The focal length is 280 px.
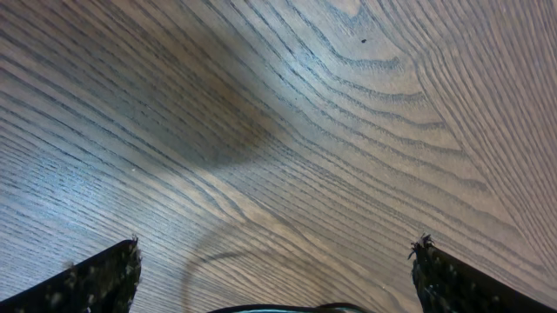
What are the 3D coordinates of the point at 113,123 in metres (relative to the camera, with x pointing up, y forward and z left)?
(0.017, 0.142, 0.083)

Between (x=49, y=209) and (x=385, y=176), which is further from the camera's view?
(x=385, y=176)

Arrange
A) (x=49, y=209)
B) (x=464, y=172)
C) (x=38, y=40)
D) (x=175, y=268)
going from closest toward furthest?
1. (x=38, y=40)
2. (x=49, y=209)
3. (x=175, y=268)
4. (x=464, y=172)

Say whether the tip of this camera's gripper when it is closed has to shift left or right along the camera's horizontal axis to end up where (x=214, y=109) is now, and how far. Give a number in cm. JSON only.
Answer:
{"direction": "left", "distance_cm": 3.3}

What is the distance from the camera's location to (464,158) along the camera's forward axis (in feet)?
0.685

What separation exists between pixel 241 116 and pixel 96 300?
0.343 feet

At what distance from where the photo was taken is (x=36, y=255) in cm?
16.4

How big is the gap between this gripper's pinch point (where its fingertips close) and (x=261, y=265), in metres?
0.123

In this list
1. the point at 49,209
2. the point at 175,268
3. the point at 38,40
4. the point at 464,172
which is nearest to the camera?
the point at 38,40

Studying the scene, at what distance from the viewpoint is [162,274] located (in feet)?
0.625

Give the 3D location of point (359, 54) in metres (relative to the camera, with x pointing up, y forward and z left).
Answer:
(0.057, 0.155, -0.044)

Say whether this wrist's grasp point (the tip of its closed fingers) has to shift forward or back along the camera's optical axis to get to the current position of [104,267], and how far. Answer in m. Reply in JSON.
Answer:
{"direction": "back", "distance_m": 0.019}

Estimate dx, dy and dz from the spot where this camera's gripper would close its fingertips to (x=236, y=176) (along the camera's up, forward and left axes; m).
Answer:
(0.022, 0.076, 0.025)

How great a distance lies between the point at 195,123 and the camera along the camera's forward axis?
15.1cm

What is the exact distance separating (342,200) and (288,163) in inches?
2.06

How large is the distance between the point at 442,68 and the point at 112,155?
0.196 m

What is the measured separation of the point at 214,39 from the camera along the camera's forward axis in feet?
0.446

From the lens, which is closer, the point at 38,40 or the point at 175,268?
the point at 38,40

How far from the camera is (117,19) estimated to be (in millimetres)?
123

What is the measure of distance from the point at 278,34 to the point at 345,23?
0.119ft

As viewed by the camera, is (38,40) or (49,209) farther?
(49,209)

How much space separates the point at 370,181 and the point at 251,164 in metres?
0.085

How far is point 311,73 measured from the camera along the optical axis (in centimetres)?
15.4

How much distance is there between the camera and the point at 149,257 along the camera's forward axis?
0.182 m

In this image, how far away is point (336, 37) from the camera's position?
0.488ft

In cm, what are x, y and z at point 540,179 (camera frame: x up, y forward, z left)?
(-1.9, 24.2, -22.6)
